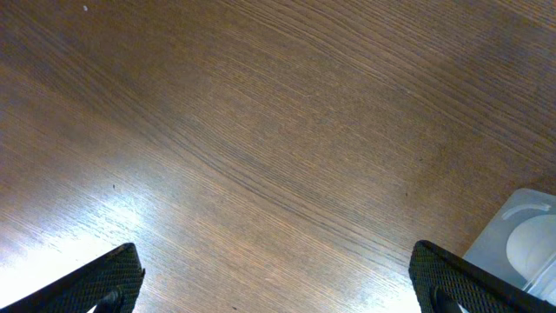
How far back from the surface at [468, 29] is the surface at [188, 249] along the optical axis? Approx. 3.2 inches
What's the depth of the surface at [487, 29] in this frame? Approx. 10.1 inches
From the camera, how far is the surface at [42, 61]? Approx. 12.9 inches
